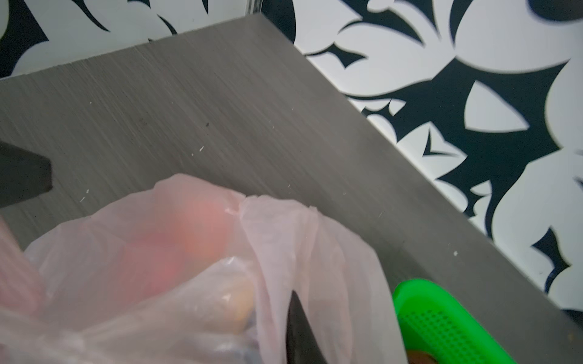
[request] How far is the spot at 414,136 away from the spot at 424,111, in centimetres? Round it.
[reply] 6 centimetres.
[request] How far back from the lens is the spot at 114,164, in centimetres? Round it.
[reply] 30 centimetres.
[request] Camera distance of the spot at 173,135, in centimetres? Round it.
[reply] 34 centimetres.
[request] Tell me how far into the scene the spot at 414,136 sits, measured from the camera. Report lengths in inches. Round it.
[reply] 20 inches.
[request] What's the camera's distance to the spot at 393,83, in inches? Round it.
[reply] 18 inches.
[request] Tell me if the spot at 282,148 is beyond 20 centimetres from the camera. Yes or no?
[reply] Yes.
